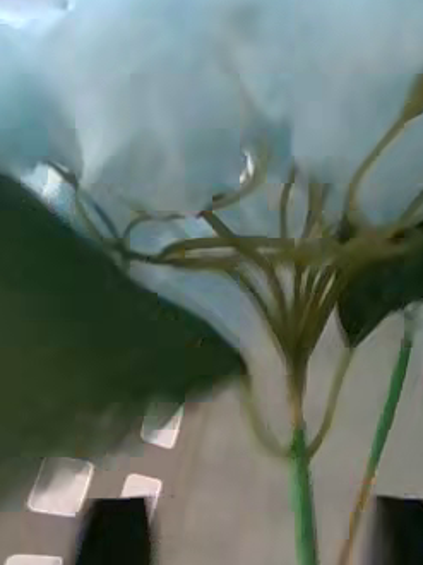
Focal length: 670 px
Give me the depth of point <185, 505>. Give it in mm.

about 243 mm

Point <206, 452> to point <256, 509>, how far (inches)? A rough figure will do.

about 1 in

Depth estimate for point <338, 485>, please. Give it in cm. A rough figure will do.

about 23 cm

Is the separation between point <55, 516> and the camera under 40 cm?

yes

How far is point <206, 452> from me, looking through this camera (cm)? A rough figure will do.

about 25 cm

